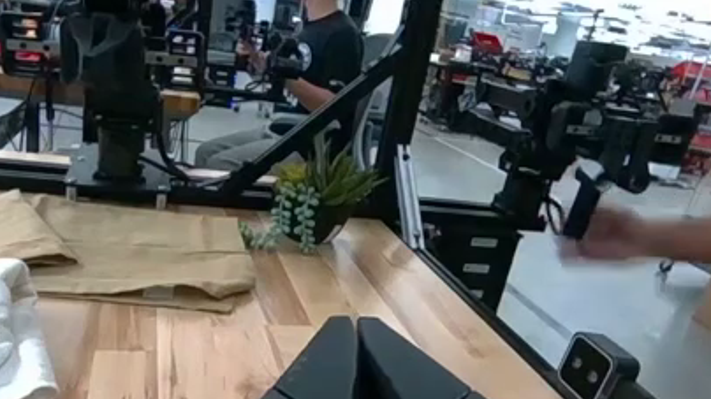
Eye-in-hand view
### When you look at this photo, can you tell me which of the two, point (659, 16) or point (199, 320), is positioned farther away from the camera that took it?
point (659, 16)

### Depth-wise, point (664, 303) or point (102, 88): which comes first?
point (102, 88)

### What depth does the camera see point (381, 227) at? Use m.
0.82

